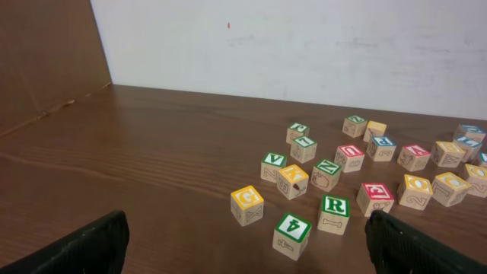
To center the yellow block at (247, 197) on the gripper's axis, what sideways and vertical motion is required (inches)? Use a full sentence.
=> To center the yellow block at (247, 197) on the tool axis, the gripper moves 0.1 in right and 4.7 in down.
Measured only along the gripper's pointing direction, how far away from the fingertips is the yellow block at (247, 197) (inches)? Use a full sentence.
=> The fingertips would come level with the yellow block at (247, 197) after a forward move of 6.3 in.
